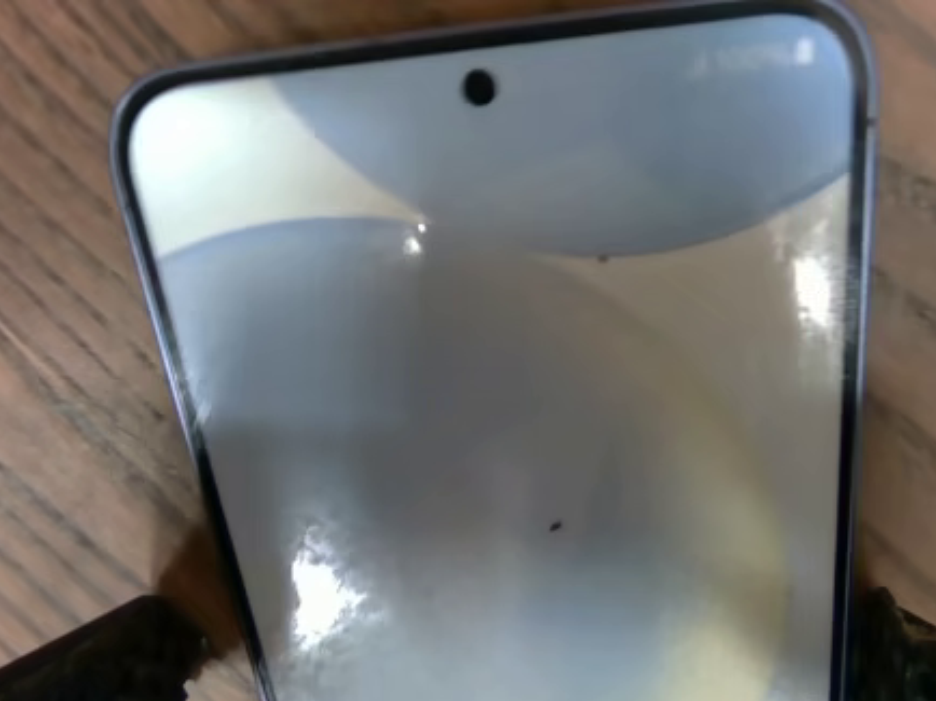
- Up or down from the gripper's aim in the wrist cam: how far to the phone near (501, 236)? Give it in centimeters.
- up by 5.3 centimetres
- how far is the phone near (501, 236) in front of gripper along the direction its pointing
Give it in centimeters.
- 0.7 centimetres
